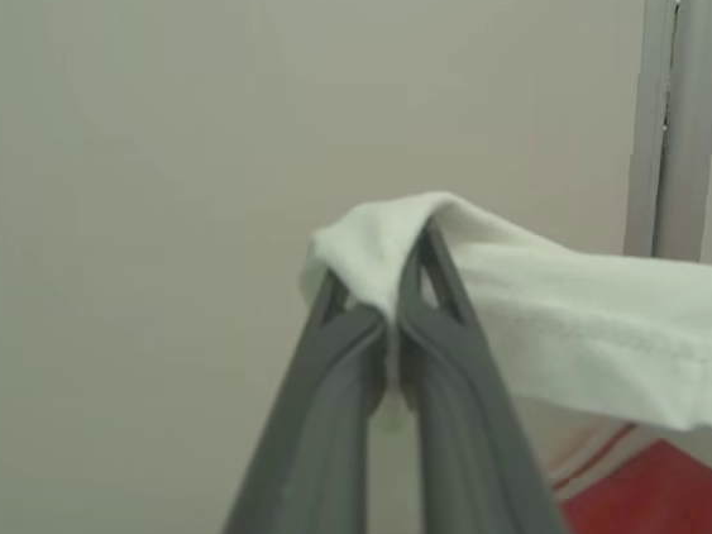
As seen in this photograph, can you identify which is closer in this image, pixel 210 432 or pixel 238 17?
pixel 238 17

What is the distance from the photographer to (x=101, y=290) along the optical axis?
0.519 m

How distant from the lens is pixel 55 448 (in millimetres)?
545

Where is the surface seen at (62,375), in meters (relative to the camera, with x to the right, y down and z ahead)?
(-0.236, 0.086, 0.533)

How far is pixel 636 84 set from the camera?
19.51 inches

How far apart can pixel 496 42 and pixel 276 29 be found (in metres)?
0.178

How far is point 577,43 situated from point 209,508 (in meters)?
0.498

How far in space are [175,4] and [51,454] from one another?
0.379 meters

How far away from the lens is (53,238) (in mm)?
508

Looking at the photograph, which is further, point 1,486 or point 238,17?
point 1,486

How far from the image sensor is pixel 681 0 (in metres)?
0.478

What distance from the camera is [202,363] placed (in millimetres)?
535

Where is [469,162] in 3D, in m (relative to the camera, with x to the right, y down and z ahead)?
(0.095, -0.086, 0.505)

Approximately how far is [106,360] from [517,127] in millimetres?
388

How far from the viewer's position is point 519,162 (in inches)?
19.97

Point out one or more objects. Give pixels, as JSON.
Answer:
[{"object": "garment", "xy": [673, 344]}]

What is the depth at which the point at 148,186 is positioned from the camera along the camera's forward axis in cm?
50.2
